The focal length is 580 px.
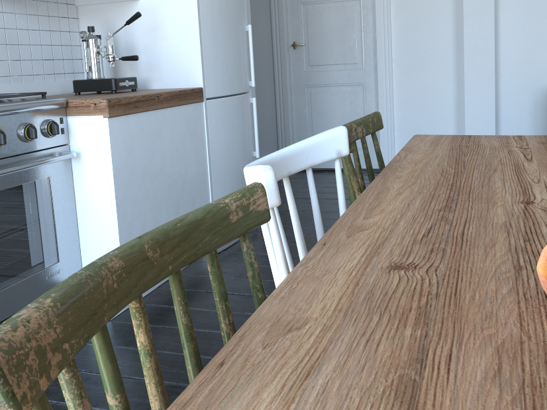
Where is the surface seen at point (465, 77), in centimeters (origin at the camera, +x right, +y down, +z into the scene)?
(148, -98, 435)

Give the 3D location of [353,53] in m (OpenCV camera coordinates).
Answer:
(0.68, -1.29, 4.86)

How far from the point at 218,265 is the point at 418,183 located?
0.64 m

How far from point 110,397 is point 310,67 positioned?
4723 mm

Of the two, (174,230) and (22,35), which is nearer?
(174,230)

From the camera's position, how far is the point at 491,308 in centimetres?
61

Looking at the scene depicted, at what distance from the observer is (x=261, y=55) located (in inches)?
201

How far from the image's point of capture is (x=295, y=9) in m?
4.93

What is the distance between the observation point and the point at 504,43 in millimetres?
4376

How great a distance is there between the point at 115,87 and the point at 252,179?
2.02 meters

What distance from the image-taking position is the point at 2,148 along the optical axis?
6.50ft

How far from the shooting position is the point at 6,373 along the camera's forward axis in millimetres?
355

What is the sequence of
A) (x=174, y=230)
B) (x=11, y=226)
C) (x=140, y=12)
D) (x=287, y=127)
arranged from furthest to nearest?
(x=287, y=127) > (x=140, y=12) > (x=11, y=226) > (x=174, y=230)

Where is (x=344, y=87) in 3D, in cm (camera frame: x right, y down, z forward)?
(61, -102, 497)

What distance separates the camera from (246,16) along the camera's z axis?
335 cm

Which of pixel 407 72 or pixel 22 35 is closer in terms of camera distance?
pixel 22 35

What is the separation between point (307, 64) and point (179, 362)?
352cm

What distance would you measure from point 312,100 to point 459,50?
1.32 meters

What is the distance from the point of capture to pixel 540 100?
4398 millimetres

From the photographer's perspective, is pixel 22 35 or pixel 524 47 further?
pixel 524 47

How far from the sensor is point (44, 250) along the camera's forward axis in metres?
2.21

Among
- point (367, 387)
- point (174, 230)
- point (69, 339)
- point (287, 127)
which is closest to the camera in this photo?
point (69, 339)

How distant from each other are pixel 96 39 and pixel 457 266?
2.42 metres
